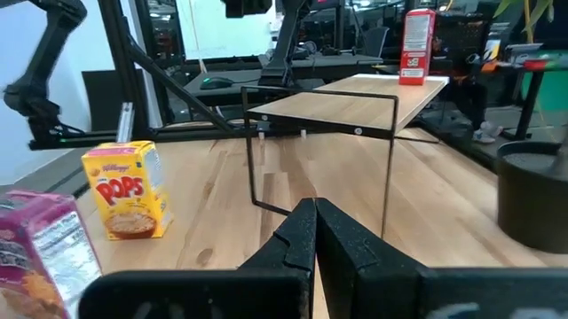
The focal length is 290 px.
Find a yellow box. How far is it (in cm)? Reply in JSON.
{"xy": [121, 164], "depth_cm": 33.9}
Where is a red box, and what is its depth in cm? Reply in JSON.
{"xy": [421, 17], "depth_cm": 47.5}
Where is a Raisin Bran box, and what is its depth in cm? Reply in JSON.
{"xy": [50, 267], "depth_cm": 23.1}
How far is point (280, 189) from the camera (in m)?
0.49
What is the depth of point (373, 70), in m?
1.09
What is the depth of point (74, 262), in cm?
25.2
